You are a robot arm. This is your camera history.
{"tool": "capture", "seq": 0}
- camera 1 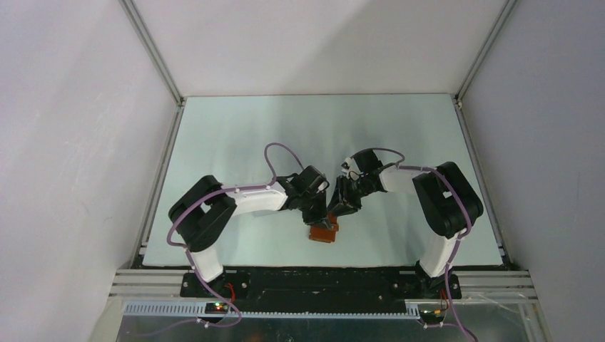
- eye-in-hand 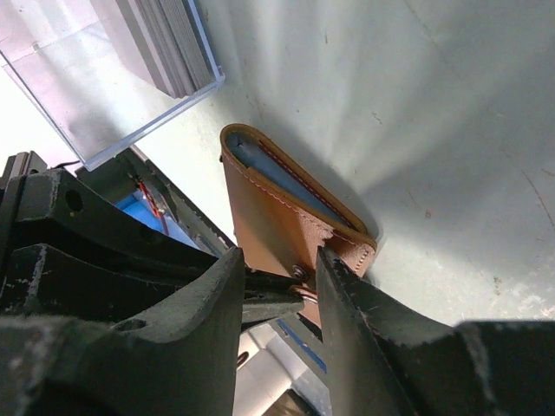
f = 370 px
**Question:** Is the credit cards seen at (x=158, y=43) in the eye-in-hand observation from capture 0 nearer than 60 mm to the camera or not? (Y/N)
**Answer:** N

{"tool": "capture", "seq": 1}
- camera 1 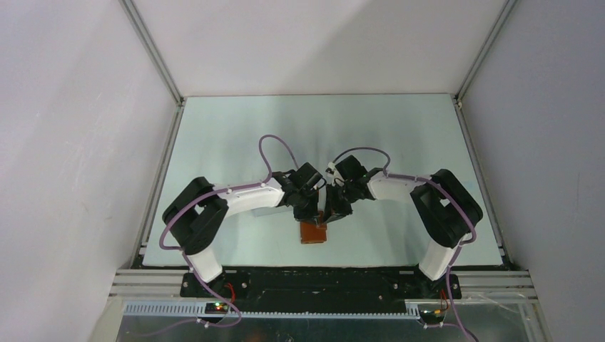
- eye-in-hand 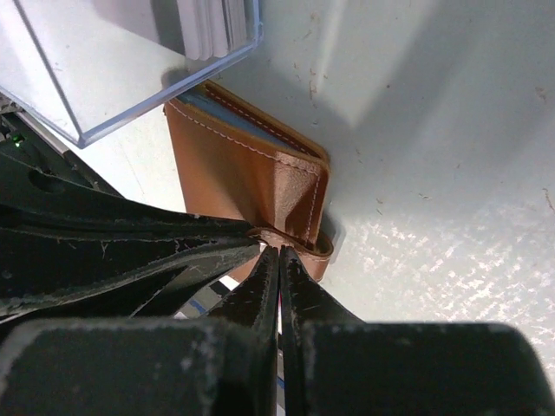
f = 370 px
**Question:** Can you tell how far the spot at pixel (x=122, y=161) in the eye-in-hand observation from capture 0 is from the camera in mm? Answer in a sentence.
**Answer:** From the lens, the spot at pixel (x=122, y=161) in the eye-in-hand observation from capture 0 is about 463 mm away.

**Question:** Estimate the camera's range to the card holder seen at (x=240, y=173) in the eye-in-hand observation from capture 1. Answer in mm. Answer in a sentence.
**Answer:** The card holder seen at (x=240, y=173) in the eye-in-hand observation from capture 1 has a depth from the camera of 143 mm.

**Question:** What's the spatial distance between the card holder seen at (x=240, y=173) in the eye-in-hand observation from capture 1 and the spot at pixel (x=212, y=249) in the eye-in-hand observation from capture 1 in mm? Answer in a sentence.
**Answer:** The spot at pixel (x=212, y=249) in the eye-in-hand observation from capture 1 lies at a distance from the card holder seen at (x=240, y=173) in the eye-in-hand observation from capture 1 of about 31 mm.

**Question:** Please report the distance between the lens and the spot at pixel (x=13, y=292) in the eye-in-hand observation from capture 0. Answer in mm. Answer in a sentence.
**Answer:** The spot at pixel (x=13, y=292) in the eye-in-hand observation from capture 0 has a depth from the camera of 99 mm.

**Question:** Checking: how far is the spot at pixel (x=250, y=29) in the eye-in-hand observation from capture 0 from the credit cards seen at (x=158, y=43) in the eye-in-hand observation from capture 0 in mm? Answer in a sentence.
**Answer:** The Euclidean distance from the spot at pixel (x=250, y=29) in the eye-in-hand observation from capture 0 to the credit cards seen at (x=158, y=43) in the eye-in-hand observation from capture 0 measures 39 mm.

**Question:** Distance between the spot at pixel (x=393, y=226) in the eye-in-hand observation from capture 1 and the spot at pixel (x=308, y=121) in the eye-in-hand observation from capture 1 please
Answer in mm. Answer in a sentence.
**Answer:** The Euclidean distance from the spot at pixel (x=393, y=226) in the eye-in-hand observation from capture 1 to the spot at pixel (x=308, y=121) in the eye-in-hand observation from capture 1 measures 45 mm.

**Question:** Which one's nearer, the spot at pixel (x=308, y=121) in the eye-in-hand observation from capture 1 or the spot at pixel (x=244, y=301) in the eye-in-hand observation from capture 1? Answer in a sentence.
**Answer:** Of the spot at pixel (x=244, y=301) in the eye-in-hand observation from capture 1 and the spot at pixel (x=308, y=121) in the eye-in-hand observation from capture 1, the one nearer the lens is the spot at pixel (x=244, y=301) in the eye-in-hand observation from capture 1.

